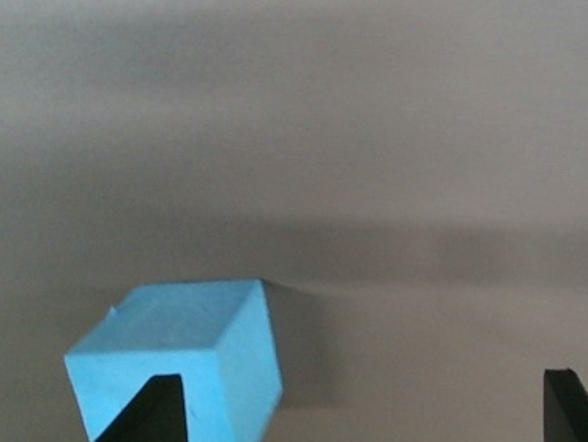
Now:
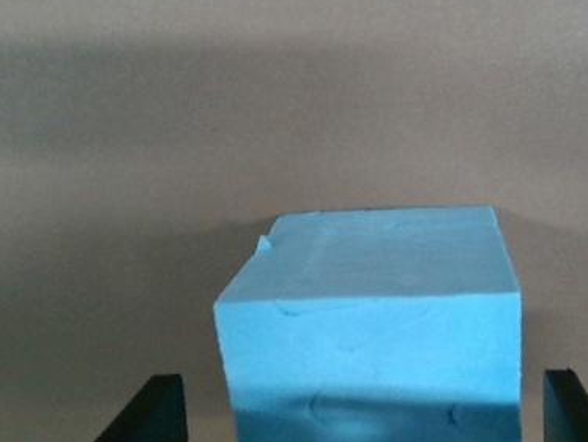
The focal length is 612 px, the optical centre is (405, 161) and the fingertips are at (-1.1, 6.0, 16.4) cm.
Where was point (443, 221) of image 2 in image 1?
[221, 293]
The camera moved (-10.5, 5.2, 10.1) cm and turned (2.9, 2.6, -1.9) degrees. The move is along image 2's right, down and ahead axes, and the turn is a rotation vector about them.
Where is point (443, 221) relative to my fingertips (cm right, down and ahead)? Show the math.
Match in image 1: (221, 293)
Lens distortion: small
Without the rotation = (221, 293) rotated by (-2.9, -2.6, 1.9) degrees = (183, 321)
Disparity in x = 183 - 443 = -260 px
Pixels from centre = 183 - 405 = -222 px
Depth = (focal length * move right - pixels from centre * move ahead) / disparity = (612 * (-10.5) - (-222) * 10.1) / (-260) = (-6426 - (-2242.2)) / (-260) = -4183.8 / (-260) = 16.1 cm
Right of the camera = (x - centre x) * depth / focal length = (443 - 405) * 16.1 / 612 = 1.0 cm
Down from the camera = (y - centre y) * depth / focal length = (221 - 161) * 16.1 / 612 = 1.6 cm
Offset = (right, down, depth) - fingertips = (1.0, 1.6, 16.1) - (-1.1, 6.0, 16.4) = (2.1, -4.4, -0.3) cm
Between the fingers? no
